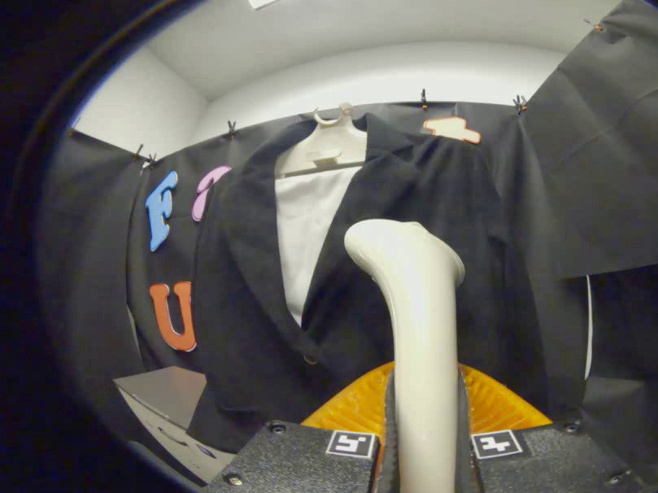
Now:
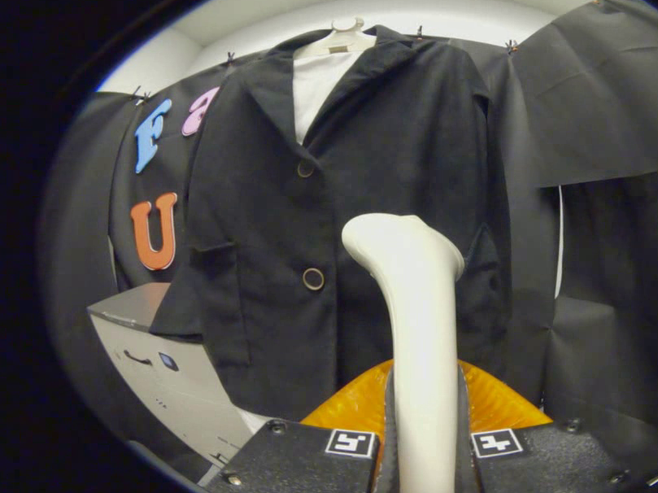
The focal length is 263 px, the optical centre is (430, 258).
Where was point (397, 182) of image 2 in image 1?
hidden
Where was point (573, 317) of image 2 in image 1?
[603, 395]
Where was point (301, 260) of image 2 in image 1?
hidden
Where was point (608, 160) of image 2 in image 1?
[637, 244]
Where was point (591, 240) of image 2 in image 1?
[620, 322]
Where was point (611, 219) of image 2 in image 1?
[640, 300]
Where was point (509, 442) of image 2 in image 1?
on the gripper
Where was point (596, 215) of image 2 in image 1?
[624, 296]
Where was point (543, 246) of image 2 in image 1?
[572, 332]
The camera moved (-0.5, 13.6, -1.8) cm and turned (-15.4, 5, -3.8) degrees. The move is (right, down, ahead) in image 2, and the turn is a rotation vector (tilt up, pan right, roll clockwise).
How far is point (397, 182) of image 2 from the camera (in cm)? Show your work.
Same point in image 1: hidden, so can't triangulate
Depth ~ 26.2 cm
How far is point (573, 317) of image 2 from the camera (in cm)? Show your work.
Same point in image 1: (603, 395)
Lens distortion: too large to triangulate
Depth ~ 73.9 cm
